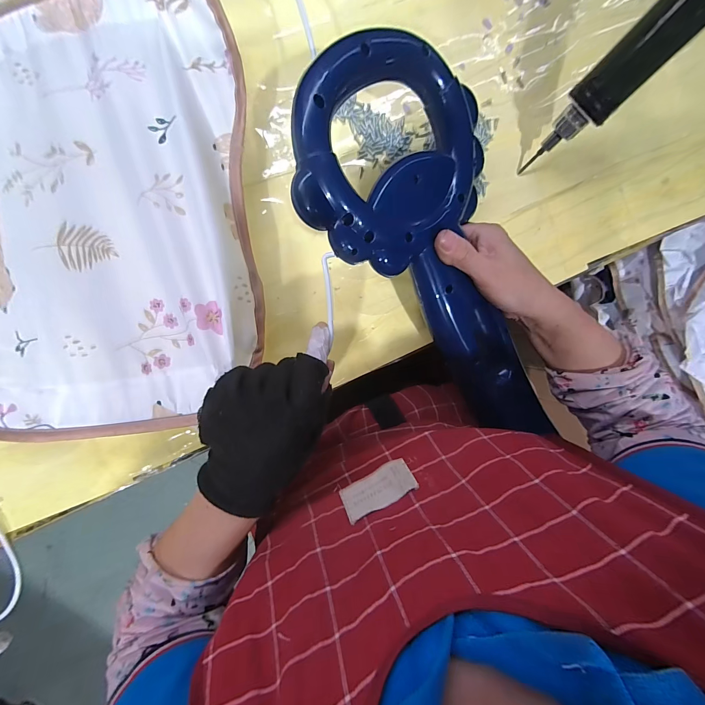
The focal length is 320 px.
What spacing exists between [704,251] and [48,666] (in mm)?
2041

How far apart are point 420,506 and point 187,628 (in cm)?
22.6

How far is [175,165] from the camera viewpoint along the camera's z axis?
261mm

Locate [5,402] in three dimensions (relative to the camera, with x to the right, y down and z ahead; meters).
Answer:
(-0.291, 0.042, 0.269)

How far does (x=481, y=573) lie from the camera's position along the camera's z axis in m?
0.184

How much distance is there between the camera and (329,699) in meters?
0.163

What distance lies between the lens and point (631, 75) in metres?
0.271

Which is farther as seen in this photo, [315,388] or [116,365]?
[116,365]

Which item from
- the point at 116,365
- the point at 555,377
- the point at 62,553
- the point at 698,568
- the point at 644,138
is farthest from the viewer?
the point at 62,553

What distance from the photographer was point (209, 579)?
27.2 cm

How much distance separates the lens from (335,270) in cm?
33.3

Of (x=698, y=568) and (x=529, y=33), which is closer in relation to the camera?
(x=698, y=568)

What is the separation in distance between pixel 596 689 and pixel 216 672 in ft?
0.651

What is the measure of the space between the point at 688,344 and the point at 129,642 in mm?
815

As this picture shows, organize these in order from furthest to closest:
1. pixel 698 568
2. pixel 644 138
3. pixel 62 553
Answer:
pixel 62 553
pixel 644 138
pixel 698 568

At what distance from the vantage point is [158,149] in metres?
0.261

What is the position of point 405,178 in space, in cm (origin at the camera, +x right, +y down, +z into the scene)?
(4.3, -14.0, 25.9)

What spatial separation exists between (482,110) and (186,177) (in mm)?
312

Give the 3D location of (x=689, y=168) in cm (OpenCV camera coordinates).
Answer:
(39.6, -21.6, 37.8)

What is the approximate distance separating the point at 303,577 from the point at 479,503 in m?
0.139

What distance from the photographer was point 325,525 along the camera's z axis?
10.45 inches

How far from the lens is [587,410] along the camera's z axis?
0.330 m

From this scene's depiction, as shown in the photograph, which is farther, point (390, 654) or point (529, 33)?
point (529, 33)
